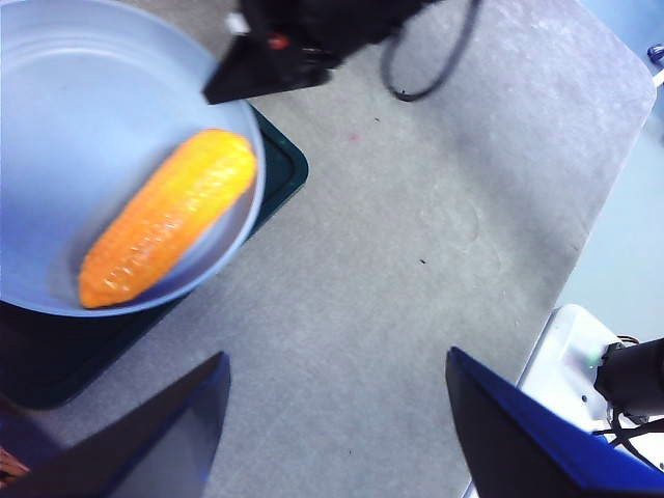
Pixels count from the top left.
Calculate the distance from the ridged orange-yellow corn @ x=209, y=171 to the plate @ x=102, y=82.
~9.1cm
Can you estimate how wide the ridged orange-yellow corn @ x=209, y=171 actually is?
~4.4cm
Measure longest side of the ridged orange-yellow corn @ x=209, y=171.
~14.3cm
